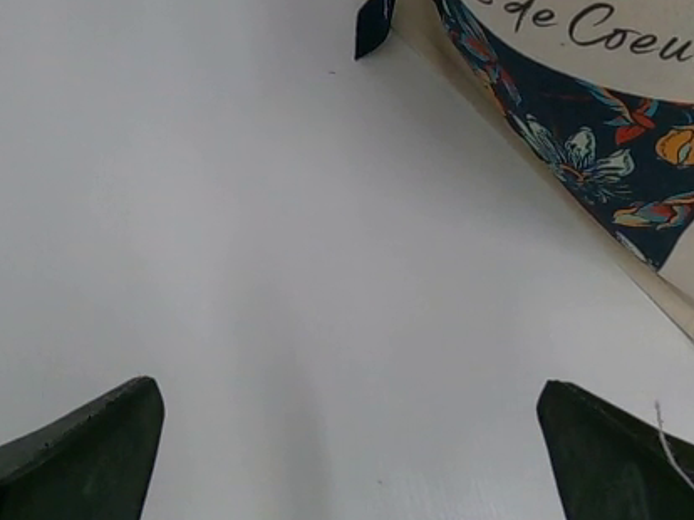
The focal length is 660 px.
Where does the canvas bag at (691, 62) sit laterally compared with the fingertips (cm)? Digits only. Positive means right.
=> 11.8
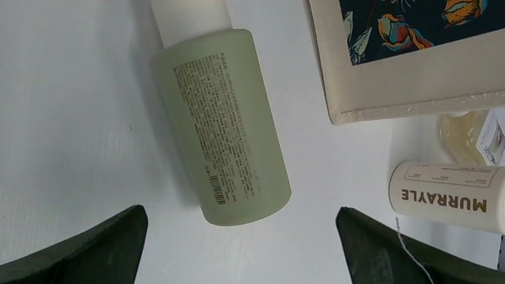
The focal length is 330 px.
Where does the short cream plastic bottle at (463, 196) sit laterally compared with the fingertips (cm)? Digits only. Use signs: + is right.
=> 22.3
